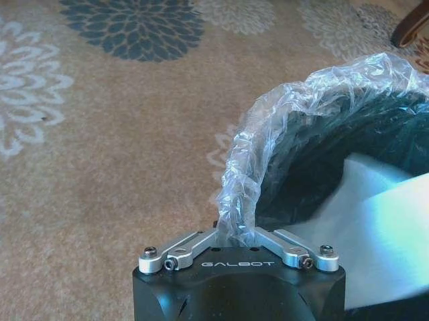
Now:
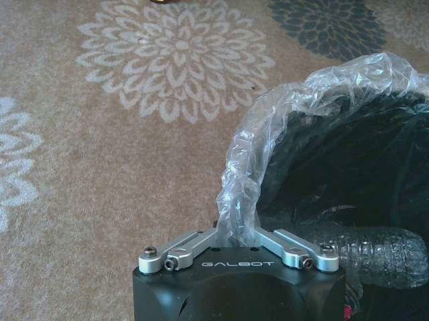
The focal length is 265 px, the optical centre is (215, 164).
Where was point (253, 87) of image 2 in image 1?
[43, 118]
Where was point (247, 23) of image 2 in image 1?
[33, 37]
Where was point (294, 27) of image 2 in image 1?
[97, 33]
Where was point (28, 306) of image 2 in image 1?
out of view
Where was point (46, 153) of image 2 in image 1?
out of view
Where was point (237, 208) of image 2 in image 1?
moved
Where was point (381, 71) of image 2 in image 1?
moved
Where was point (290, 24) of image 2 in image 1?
[91, 30]
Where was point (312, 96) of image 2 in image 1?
moved
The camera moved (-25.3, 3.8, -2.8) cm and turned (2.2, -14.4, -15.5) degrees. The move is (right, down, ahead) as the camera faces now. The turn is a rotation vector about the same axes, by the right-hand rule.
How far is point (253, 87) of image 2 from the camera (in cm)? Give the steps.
Same point in image 1: (43, 118)
Lens distortion: small
With the camera's turn undone = (43, 118) rotated by (-2.2, 14.4, 15.5) degrees = (140, 102)
Shift in x = 140 - 253 = -113 px
Pixels from centre = 140 - 215 = -75 px
Depth = (focal length × move right - pixels from centre × move ahead) / shift = (265 × (-25.3) - (-75) × (-2.8)) / (-113) = (-6704.5 - 210) / (-113) = -6914.5 / (-113) = 61.2 cm
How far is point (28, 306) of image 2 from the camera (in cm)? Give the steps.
Same point in image 1: out of view, so can't triangulate
Estimated depth ≈ 35.8 cm
